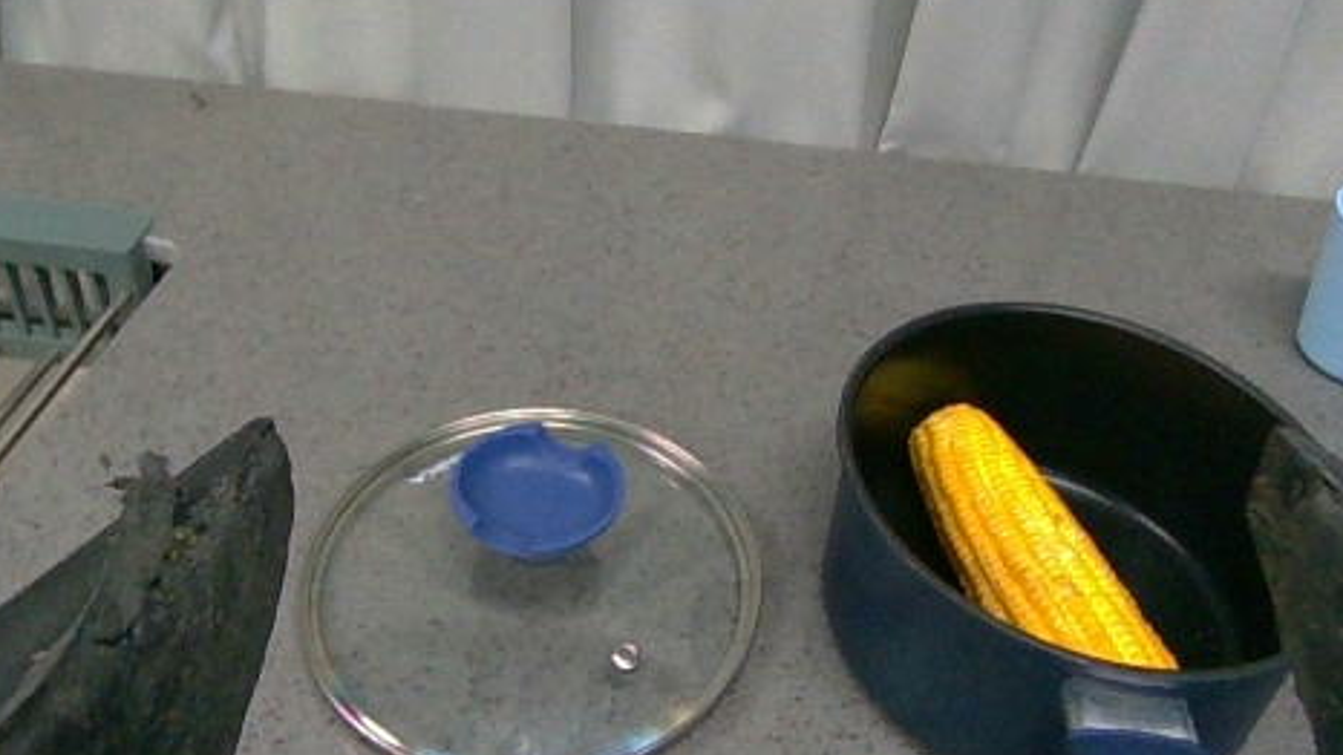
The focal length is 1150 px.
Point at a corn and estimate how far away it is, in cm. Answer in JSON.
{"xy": [1013, 537], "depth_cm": 38.6}
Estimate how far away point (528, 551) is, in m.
0.376
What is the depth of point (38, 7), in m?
0.757
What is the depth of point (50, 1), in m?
0.732
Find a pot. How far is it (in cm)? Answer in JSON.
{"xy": [1139, 425], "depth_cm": 45.1}
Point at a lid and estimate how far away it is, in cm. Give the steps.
Location: (551, 667)
Edge pixels: (304, 599), (759, 599)
Apparent span = 759 − 304 = 455 px
Real span ≈ 16.5 cm
Depth = focal length × real span / apparent span = 1150 × 16.5 / 455 = 41.7 cm
